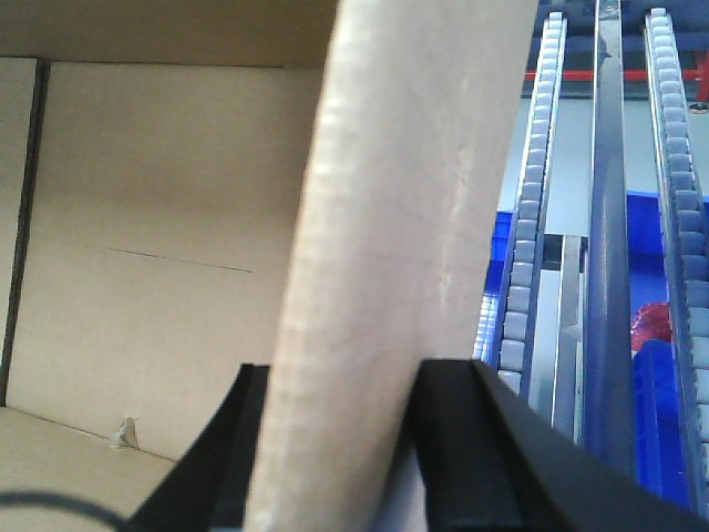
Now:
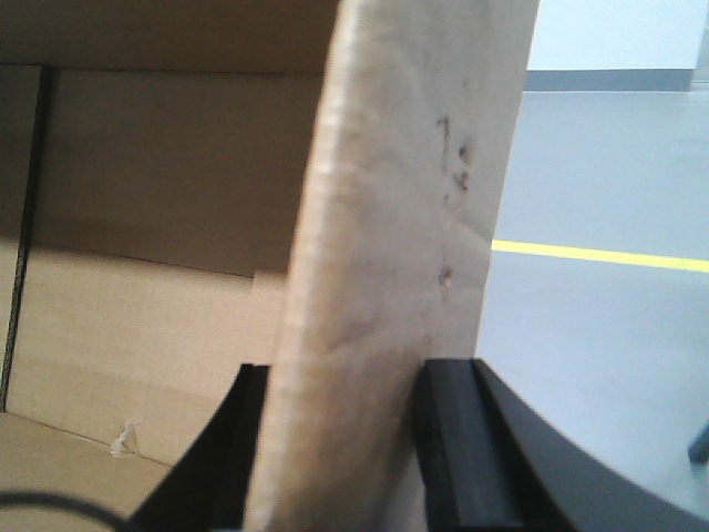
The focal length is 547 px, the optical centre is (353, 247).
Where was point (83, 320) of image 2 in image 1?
[84, 318]
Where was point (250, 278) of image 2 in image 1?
[249, 272]
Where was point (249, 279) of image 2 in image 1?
[248, 273]
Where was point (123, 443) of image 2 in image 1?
[122, 437]
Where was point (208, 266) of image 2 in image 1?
[208, 263]
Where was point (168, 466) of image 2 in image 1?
[168, 460]
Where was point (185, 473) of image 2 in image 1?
on the gripper
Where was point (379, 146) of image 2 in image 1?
moved
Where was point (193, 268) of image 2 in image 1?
[193, 265]
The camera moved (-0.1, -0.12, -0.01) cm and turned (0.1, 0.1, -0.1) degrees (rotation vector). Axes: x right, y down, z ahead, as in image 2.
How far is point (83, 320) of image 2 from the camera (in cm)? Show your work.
Match in image 1: (84, 318)
Lens distortion: small
Without the rotation = (84, 318) rotated by (-0.1, -0.1, 0.1) degrees = (83, 319)
Parallax in y = 319 − 320 = -1 px, too small to triangulate
Estimated depth ≈ 38.5 cm
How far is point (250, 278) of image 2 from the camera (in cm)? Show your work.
Match in image 1: (249, 272)
Lens distortion: small
Without the rotation = (249, 272) rotated by (-0.1, -0.1, 0.1) degrees = (248, 273)
Parallax in y = 273 − 278 = -5 px, too small to triangulate
Estimated depth ≈ 35.3 cm
